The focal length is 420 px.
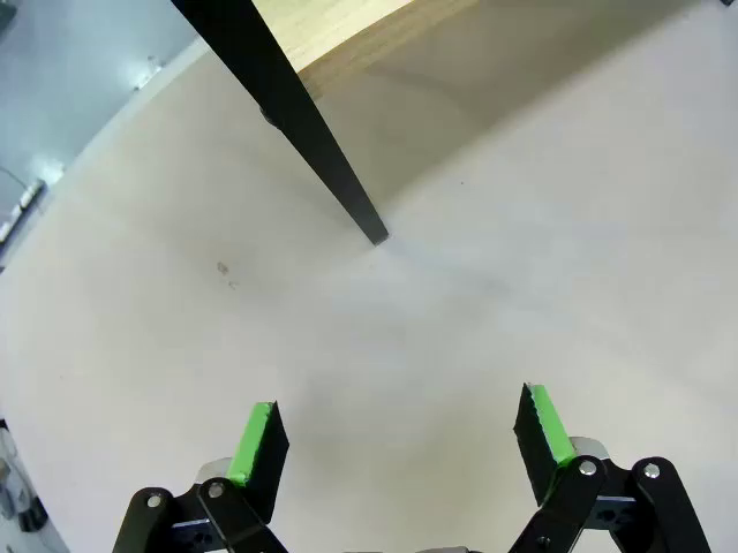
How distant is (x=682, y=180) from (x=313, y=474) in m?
0.308

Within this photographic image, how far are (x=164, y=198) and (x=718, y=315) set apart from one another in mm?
394

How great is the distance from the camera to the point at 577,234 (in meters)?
0.229

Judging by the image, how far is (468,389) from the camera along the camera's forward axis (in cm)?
23.1

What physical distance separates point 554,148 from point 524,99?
38mm

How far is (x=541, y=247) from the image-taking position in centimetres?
23.2

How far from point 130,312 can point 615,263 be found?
1.076 ft

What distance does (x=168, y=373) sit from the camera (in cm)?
26.3

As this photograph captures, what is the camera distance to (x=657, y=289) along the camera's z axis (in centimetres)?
21.6

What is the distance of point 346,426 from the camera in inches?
9.45

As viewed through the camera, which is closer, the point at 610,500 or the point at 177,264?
the point at 610,500

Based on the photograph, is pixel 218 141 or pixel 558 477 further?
pixel 218 141

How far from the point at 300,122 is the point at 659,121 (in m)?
0.259

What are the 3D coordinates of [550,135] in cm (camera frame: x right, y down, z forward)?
(11.4, -9.3, 23.7)

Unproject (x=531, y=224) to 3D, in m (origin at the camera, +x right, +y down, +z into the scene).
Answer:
(0.096, -0.035, 0.234)

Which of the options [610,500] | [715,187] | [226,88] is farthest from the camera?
[226,88]

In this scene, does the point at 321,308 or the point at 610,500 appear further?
the point at 321,308

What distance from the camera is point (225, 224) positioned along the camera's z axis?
0.265 meters

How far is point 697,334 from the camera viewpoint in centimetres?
20.8

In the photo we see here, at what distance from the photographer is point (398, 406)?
0.236 meters

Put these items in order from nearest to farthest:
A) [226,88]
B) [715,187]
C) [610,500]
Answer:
[610,500]
[715,187]
[226,88]

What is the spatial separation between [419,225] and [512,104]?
0.103 meters

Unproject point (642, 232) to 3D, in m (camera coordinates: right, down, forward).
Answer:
(0.170, -0.032, 0.221)
